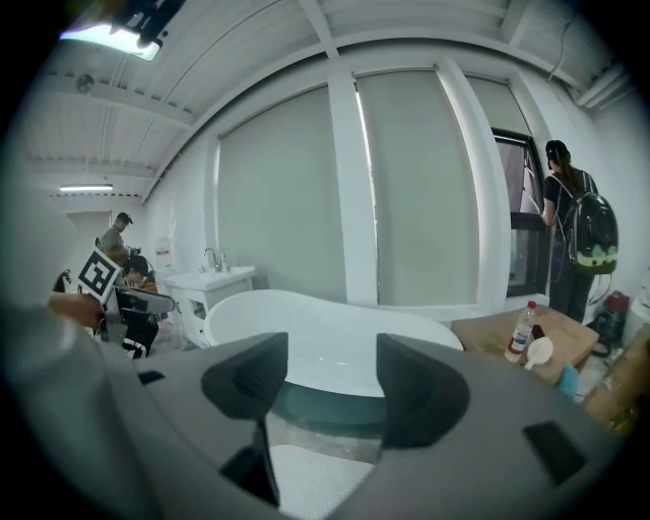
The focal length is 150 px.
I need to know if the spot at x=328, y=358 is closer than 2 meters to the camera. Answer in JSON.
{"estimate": true}
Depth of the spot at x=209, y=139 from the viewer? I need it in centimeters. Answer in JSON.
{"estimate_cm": 144.3}
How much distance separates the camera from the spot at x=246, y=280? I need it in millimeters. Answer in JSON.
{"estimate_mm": 1248}
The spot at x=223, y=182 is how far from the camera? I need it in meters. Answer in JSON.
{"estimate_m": 1.578}
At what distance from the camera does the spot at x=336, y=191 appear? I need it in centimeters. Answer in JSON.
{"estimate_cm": 114.0}
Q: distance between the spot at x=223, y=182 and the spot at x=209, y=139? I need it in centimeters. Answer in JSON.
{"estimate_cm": 73.5}
